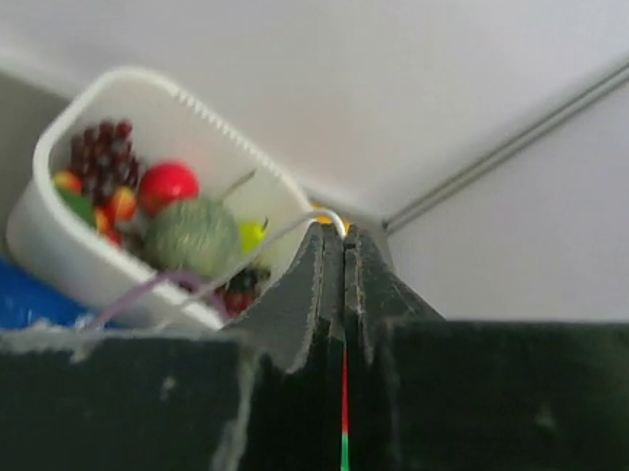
The true width of the netted green melon at <194, 236> is 11 cm.
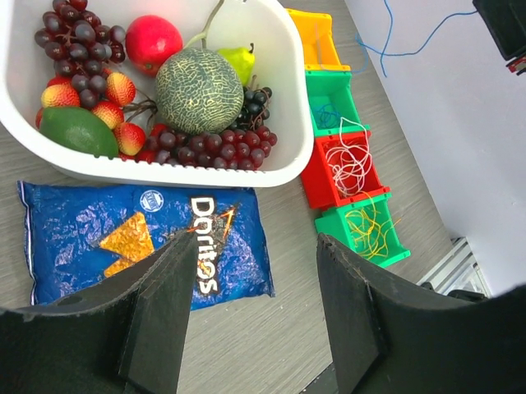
The true width of the melon is 11 cm.
